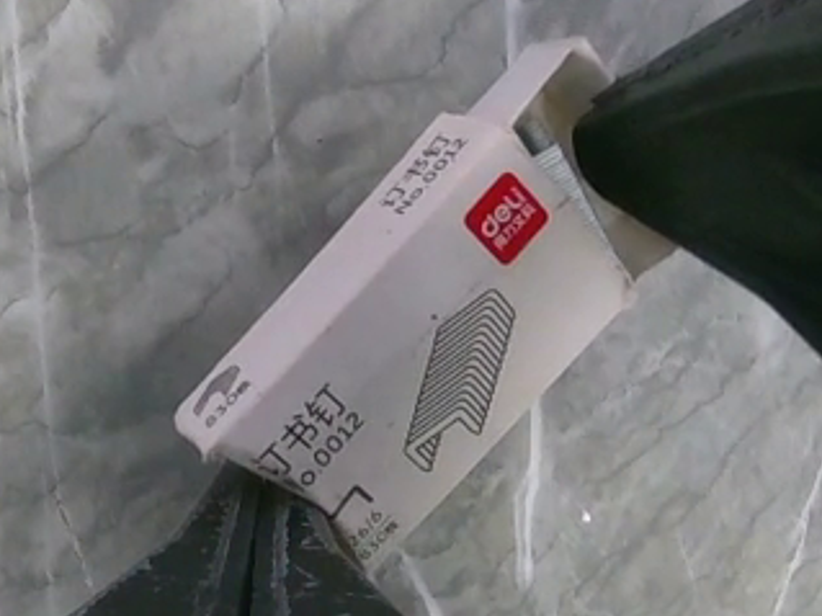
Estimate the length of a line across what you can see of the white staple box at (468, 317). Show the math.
Real size ≈ 3.3 cm
Endpoints: (355, 212), (545, 390)
Apparent size = sqrt((545 - 355)^2 + (390 - 212)^2) = 260 px
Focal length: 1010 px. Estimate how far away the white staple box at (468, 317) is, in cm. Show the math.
Depth = focal length * real size / apparent size = 1010 * 3.3 / 260 = 12.8 cm
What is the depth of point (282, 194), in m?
0.149
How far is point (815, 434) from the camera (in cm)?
19.4
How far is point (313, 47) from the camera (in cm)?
14.7
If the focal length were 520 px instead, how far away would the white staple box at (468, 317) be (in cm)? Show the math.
Depth = focal length * real size / apparent size = 520 * 3.3 / 260 = 6.6 cm
